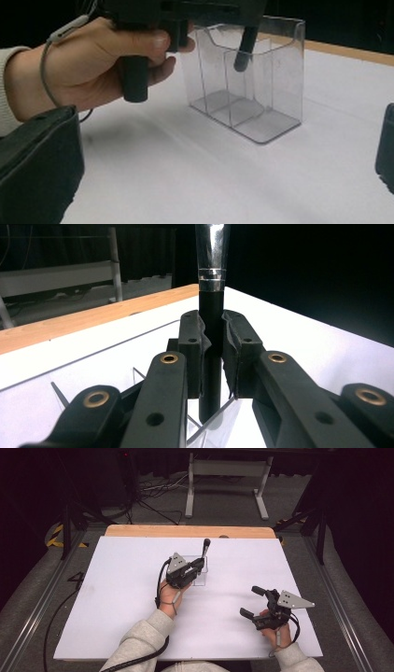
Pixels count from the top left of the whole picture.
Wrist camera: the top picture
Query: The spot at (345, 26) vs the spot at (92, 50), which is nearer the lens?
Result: The spot at (92, 50)
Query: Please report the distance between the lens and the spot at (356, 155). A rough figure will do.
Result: 249 mm
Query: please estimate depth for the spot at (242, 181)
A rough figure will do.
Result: 239 mm
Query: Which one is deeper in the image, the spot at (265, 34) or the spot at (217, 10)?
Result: The spot at (265, 34)
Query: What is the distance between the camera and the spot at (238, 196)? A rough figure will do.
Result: 226 mm
